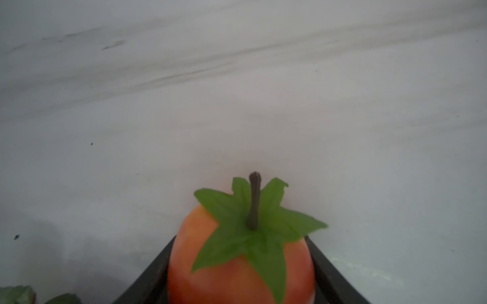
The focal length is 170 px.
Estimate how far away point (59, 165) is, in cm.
11.1
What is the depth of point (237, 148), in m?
0.105
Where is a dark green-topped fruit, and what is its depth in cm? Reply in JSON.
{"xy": [241, 258], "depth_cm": 5.9}
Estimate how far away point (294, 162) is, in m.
0.102
